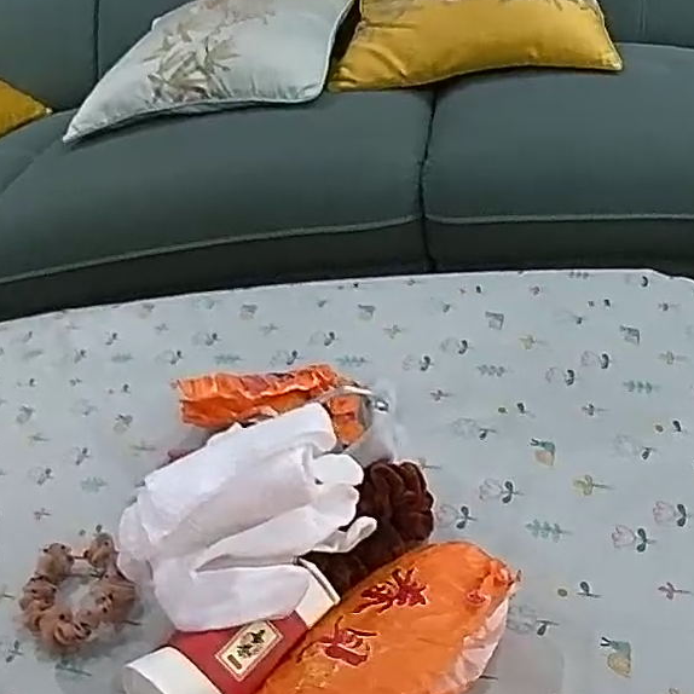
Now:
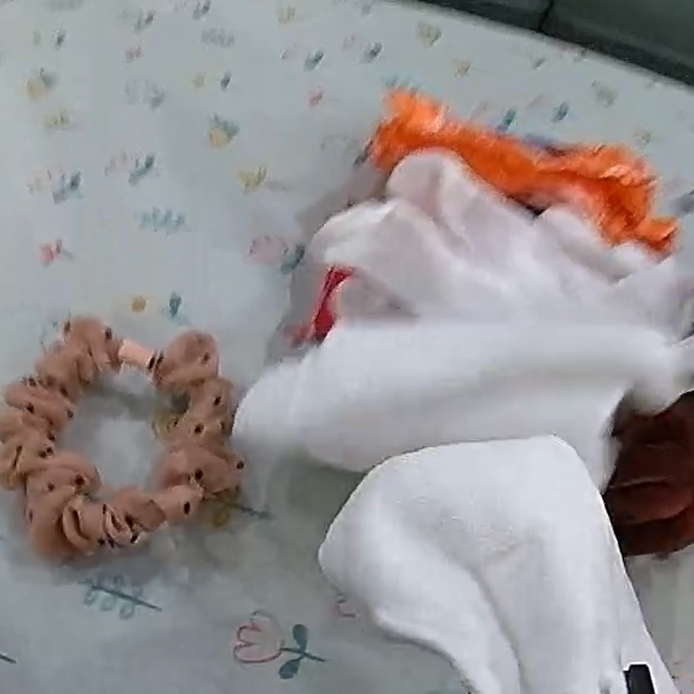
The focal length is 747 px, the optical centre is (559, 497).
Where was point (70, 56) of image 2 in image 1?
[39, 392]
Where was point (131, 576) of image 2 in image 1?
[90, 653]
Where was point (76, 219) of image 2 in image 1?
[50, 493]
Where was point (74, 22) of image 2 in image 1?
[39, 366]
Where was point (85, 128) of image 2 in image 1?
[52, 438]
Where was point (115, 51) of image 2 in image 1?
[64, 382]
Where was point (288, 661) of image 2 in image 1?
hidden
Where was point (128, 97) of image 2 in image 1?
[74, 412]
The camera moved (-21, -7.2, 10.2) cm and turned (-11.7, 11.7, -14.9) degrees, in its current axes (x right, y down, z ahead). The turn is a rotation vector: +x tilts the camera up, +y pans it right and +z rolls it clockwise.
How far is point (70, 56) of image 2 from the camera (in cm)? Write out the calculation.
Same point in image 1: (39, 392)
Lens distortion: too large to triangulate
Estimated depth ≈ 24.1 cm
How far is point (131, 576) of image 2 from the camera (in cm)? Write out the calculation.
Same point in image 1: (90, 653)
Lens distortion: too large to triangulate
Estimated depth ≈ 17.1 cm
